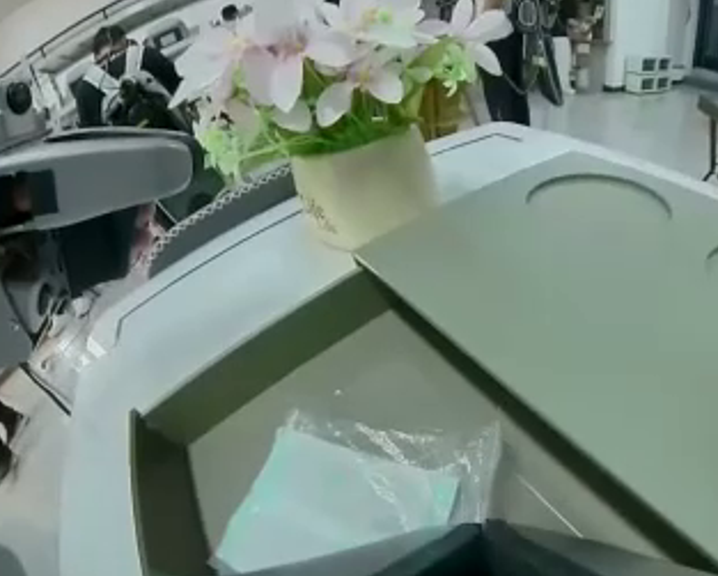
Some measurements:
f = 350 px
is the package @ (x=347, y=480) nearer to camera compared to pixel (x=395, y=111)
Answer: yes
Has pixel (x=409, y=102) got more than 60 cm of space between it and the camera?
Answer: no
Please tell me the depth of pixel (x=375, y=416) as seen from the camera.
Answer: 15.6 cm
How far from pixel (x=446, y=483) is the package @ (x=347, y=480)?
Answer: 4.2 cm
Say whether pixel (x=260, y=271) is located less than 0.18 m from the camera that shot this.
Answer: no
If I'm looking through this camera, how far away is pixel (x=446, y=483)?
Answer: 12.0 cm
